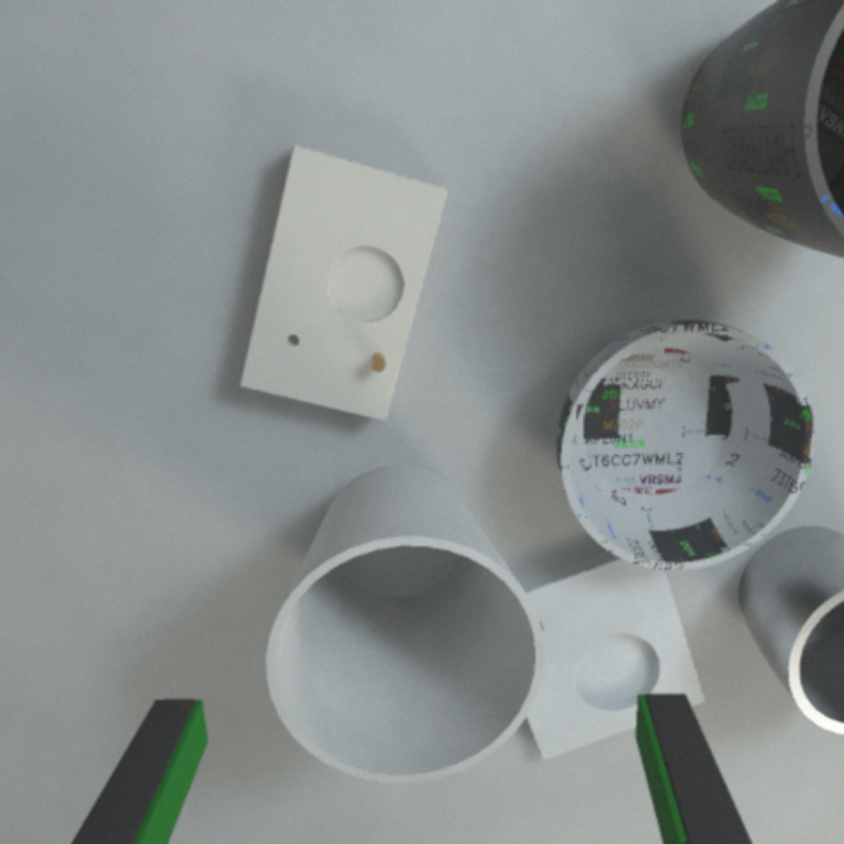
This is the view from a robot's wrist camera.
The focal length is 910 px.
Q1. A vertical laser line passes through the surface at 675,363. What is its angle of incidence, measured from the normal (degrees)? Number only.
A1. 0

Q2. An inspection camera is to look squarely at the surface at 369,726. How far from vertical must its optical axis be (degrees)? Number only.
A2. 82

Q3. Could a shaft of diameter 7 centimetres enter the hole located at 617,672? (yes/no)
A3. no

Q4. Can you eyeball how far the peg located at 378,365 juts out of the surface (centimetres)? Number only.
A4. 1

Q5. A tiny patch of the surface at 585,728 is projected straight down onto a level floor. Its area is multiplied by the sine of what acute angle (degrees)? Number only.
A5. 90

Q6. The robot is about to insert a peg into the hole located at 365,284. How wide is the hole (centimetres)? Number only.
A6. 3

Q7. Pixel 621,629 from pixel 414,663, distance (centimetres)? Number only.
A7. 10

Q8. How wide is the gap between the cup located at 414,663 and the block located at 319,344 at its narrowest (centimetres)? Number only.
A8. 2

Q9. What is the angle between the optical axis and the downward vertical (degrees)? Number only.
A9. 17

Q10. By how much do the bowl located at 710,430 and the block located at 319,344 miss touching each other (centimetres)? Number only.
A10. 6

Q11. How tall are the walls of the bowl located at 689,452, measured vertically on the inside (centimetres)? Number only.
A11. 4

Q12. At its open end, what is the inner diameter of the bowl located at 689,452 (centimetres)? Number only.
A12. 9

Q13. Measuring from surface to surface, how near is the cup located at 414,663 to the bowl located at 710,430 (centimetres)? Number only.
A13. 3

